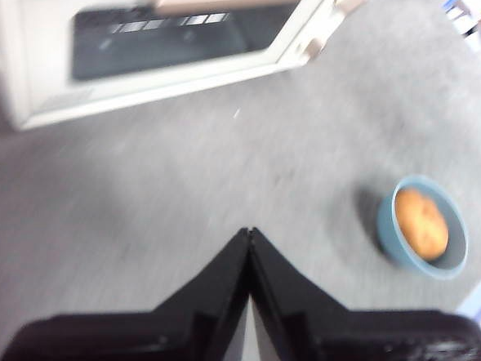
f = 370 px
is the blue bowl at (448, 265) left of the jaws no
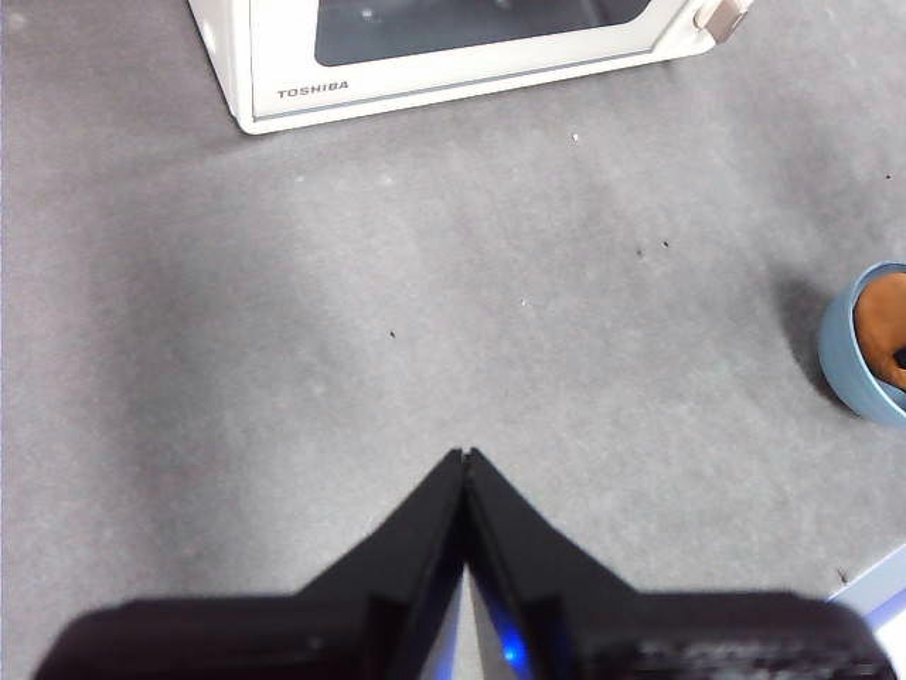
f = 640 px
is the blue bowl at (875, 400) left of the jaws no
